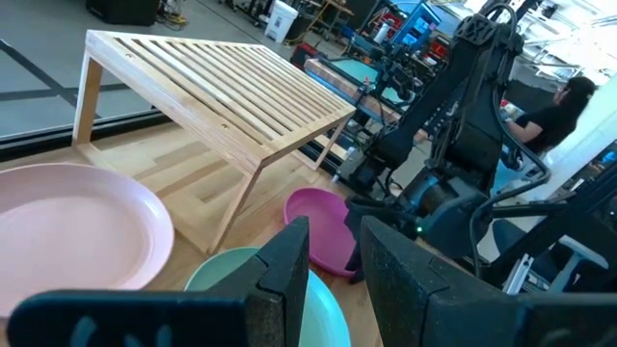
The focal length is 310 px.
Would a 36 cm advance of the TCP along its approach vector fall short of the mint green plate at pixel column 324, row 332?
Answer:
Nope
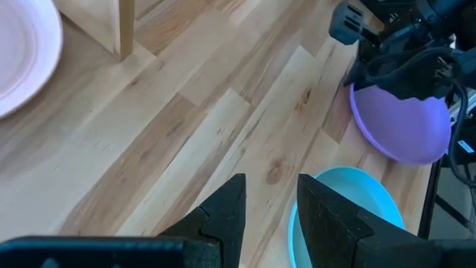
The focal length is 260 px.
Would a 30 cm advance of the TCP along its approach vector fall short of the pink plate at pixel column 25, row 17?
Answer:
Nope
